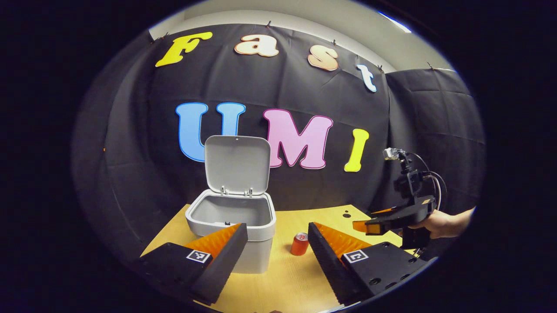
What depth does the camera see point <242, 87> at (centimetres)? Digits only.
53.2
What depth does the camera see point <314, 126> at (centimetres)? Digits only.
66.4
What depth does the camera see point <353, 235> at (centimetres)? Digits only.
54.9
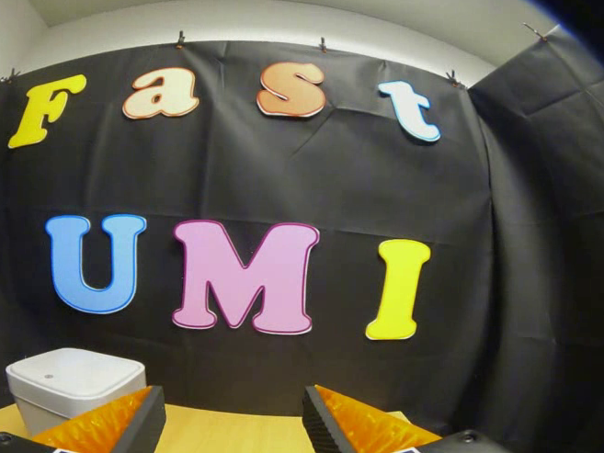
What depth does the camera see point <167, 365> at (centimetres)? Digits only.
63.7
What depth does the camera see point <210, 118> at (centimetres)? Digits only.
73.1
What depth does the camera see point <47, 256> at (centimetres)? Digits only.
59.0
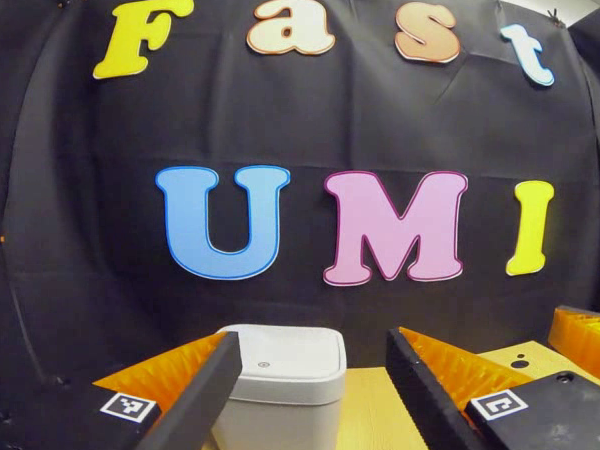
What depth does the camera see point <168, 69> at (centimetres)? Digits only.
70.0
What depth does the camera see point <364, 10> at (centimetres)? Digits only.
71.4
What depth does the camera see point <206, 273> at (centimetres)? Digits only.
76.8
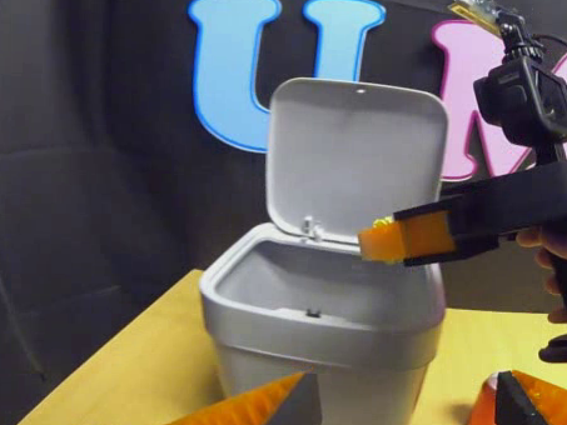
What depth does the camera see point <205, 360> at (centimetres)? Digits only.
61.3
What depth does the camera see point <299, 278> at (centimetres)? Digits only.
49.5
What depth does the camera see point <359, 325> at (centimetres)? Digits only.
27.4
